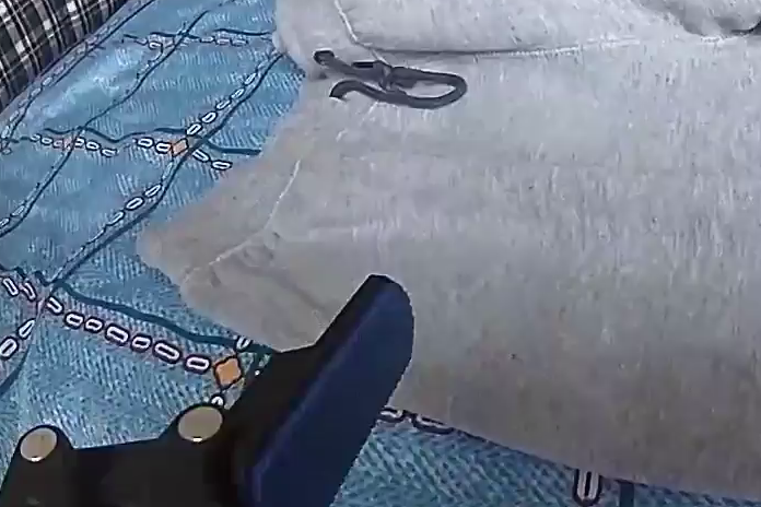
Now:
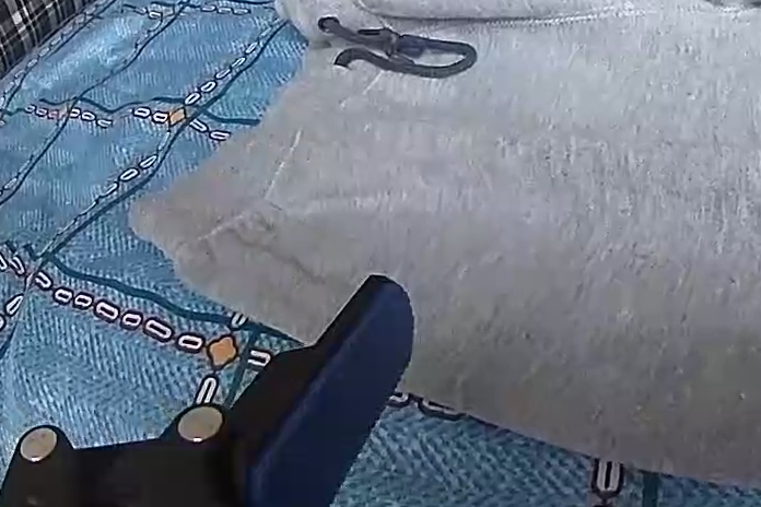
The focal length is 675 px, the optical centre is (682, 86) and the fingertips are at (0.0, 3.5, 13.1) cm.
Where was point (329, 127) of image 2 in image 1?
[327, 157]
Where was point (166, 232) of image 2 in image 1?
[173, 259]
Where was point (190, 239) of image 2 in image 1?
[196, 267]
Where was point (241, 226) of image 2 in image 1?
[244, 254]
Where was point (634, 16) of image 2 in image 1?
[617, 48]
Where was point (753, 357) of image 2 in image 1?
[725, 375]
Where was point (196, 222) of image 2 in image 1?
[201, 250]
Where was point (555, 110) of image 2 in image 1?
[541, 140]
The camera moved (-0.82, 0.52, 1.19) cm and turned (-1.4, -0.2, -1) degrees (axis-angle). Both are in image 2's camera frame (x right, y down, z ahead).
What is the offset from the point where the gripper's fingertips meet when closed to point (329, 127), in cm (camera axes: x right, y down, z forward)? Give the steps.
In image 1: (327, 157)
Lens distortion: too large to triangulate
Depth: about 26.2 cm
Right of the camera: about -15.2 cm
Down from the camera: about 1.7 cm
From the fingertips = (right, down, depth) - fingertips = (-15.2, 1.7, 26.2) - (0.0, 3.5, 13.1) = (-15.2, -1.8, 13.1) cm
Between the fingers? no
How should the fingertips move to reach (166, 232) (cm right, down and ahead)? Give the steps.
In image 1: (173, 259)
Lens distortion: too large to triangulate
Depth: about 19.6 cm
Right of the camera: about -19.6 cm
Down from the camera: about 5.5 cm
From the fingertips = (right, down, depth) - fingertips = (-19.6, 5.5, 19.6) - (0.0, 3.5, 13.1) = (-19.6, 2.0, 6.5) cm
Between the fingers? no
